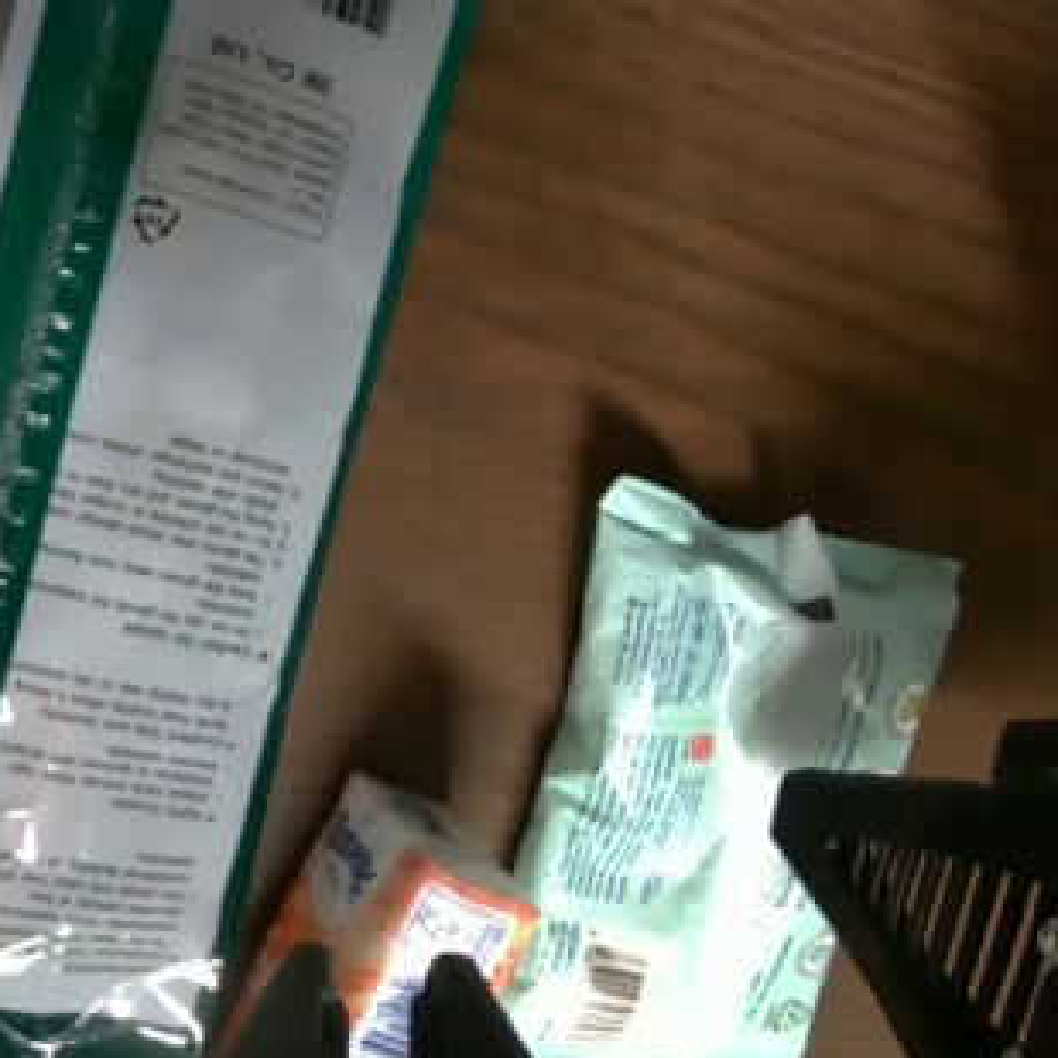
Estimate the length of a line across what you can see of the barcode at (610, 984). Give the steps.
True size ≈ 2.1 cm
Opposite edges: (597, 1043), (619, 949)
Apparent size = sqrt((619 - 597)^2 + (1043 - 949)^2) = 97 px
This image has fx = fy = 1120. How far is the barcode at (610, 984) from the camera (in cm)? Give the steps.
Distance from the camera = focal length * true size / apparent size = 1120 * 2.1 / 97 = 24.2 cm
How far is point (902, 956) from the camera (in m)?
0.18
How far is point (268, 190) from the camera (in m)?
0.20
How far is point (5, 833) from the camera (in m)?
0.21
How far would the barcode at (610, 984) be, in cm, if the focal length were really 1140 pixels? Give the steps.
Distance from the camera = focal length * true size / apparent size = 1140 * 2.1 / 97 = 24.7 cm
